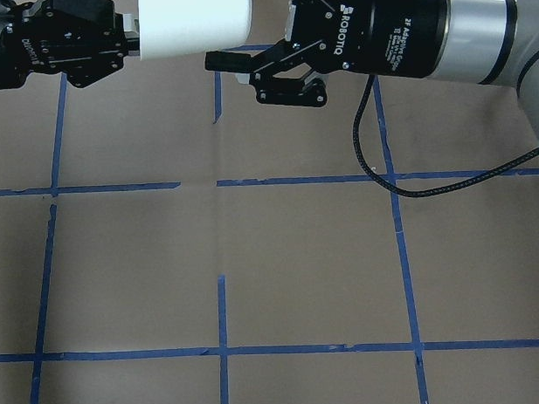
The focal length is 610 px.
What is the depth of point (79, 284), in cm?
83.3
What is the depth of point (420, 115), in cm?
91.2
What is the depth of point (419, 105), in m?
0.918
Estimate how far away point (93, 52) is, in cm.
50.8
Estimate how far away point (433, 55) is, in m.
0.458
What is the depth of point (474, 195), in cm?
85.9
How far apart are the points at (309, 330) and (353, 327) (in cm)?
5.7
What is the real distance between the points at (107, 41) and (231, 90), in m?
0.475
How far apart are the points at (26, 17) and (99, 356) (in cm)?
47.4
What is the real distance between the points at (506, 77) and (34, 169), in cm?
65.9
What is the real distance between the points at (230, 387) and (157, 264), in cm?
18.9
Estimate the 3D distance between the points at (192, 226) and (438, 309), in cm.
34.5
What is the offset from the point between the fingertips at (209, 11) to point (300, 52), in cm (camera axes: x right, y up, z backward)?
7.2, -3.3, 0.1
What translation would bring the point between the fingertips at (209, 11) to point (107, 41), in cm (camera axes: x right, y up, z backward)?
-8.2, -2.1, -0.8
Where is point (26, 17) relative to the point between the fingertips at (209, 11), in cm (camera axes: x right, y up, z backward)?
-14.0, -0.8, 1.4
